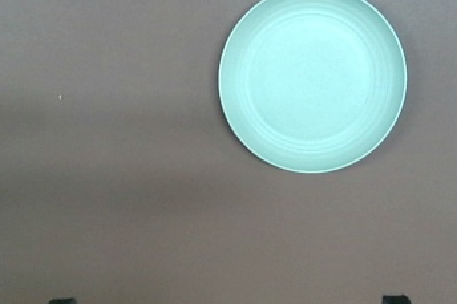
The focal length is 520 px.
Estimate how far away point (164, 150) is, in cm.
65.1
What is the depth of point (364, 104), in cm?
62.8
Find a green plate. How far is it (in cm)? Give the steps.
Position in the image: (312, 64)
Endpoints: (219, 78), (405, 78)
Apparent size = 405 − 219 = 186 px
True size ≈ 22.1 cm
Depth = focal length × true size ÷ apparent size = 520 × 22.1 ÷ 186 = 61.8 cm
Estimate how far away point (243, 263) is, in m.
0.671
